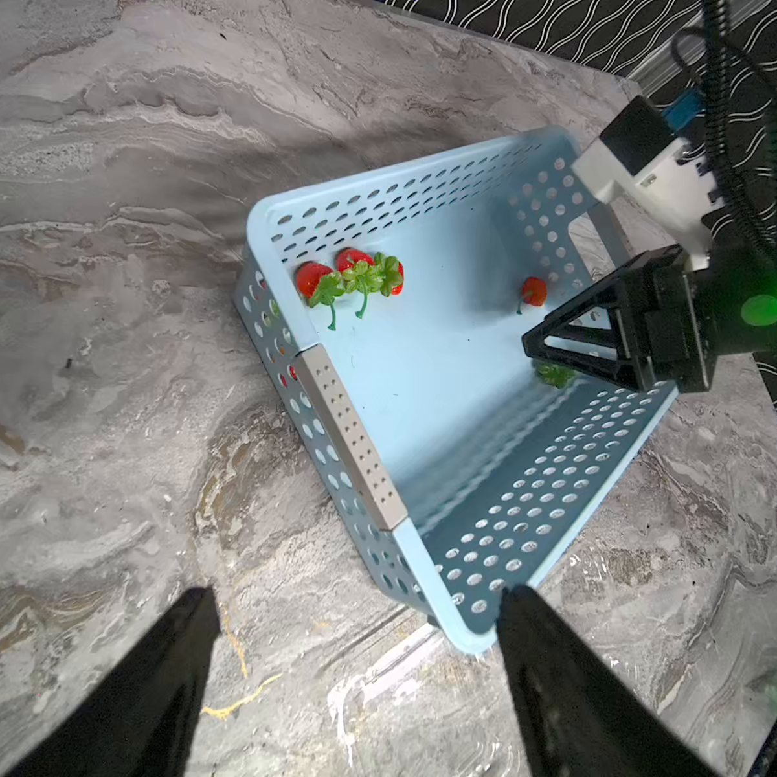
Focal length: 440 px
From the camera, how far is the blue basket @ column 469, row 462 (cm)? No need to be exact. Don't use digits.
thirty-two centimetres
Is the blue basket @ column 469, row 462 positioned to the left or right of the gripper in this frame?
right
